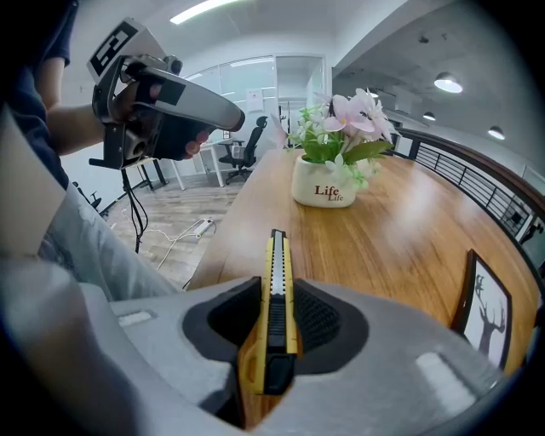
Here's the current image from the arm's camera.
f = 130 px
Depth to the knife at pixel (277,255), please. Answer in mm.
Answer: 126
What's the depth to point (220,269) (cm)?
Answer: 14.0
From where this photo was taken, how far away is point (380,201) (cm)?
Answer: 23.2
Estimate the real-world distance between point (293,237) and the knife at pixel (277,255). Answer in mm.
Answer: 56
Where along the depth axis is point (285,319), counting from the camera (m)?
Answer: 0.091
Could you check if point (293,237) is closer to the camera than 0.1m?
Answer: no
